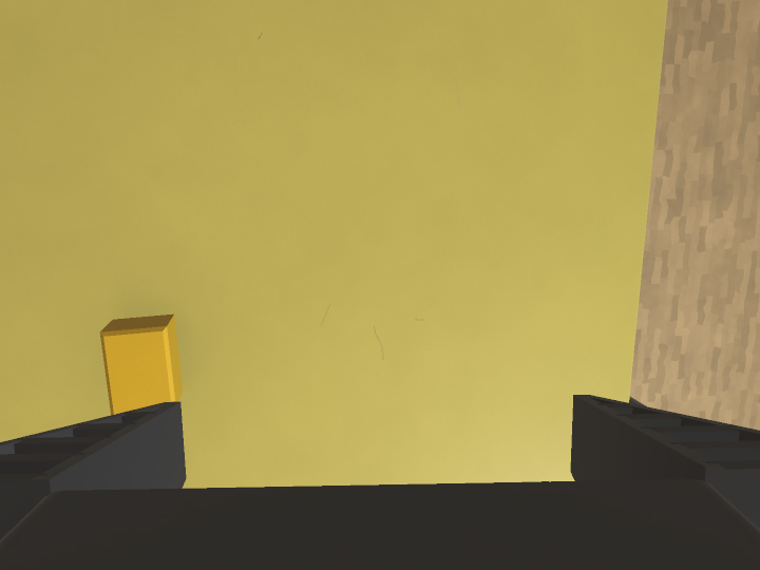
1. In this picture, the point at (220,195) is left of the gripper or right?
left
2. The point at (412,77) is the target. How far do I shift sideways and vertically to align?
You'd go 1.5 cm to the right and 8.7 cm up.
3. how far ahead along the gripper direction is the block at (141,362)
About 10.7 cm, forward only.
